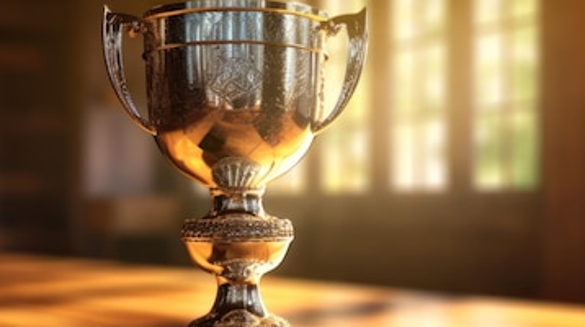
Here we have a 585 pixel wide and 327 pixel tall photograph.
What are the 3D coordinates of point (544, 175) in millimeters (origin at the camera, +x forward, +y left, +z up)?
(4182, -1110, -56)

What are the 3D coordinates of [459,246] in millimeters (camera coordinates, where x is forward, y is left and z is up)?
(4751, -843, -417)

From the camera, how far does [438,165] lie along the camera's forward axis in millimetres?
4891

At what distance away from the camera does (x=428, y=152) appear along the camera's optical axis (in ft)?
16.2

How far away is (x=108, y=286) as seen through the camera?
279cm

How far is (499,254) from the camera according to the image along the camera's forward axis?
14.9 feet

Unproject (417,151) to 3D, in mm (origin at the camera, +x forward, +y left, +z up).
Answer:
(5008, -661, 64)

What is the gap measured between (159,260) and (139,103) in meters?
1.20

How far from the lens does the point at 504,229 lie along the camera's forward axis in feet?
14.7

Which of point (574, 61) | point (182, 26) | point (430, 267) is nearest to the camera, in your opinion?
point (182, 26)

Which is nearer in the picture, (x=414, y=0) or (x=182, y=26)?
(x=182, y=26)

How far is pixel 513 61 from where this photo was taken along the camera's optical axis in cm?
450

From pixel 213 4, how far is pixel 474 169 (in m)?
3.81

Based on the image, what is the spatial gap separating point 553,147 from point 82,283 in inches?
87.0

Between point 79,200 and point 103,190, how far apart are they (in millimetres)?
224

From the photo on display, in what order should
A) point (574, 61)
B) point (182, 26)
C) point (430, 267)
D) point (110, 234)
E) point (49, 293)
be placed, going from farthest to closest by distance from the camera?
point (110, 234), point (430, 267), point (574, 61), point (49, 293), point (182, 26)

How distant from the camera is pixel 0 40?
7902 mm

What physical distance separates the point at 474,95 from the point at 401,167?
0.67 m

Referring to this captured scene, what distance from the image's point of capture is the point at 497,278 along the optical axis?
456 cm

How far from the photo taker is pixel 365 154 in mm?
5382

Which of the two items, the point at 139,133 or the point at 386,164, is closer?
the point at 386,164

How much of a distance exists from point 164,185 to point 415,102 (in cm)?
287

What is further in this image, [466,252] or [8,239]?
[8,239]
